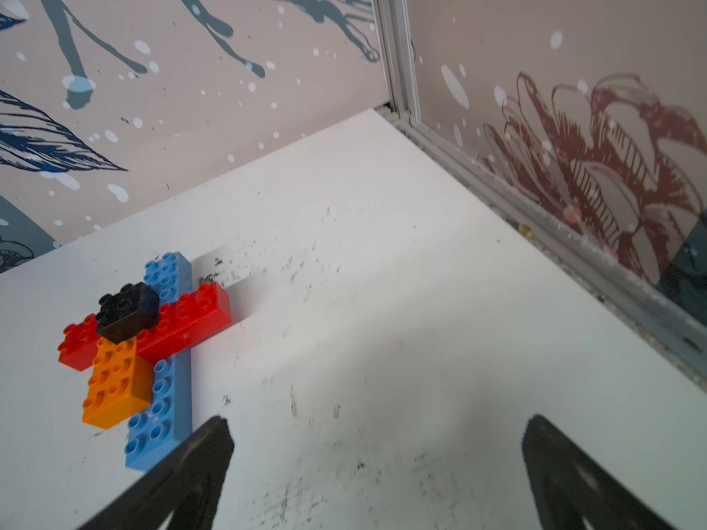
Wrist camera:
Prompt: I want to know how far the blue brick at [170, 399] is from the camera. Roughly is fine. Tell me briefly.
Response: Its depth is about 22 centimetres.

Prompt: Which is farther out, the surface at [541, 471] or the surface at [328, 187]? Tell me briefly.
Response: The surface at [328, 187] is deeper.

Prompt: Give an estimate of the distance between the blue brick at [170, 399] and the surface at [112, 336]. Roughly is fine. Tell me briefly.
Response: It comes to 6 centimetres.

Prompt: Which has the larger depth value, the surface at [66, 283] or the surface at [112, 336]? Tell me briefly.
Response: The surface at [66, 283], it's more distant.

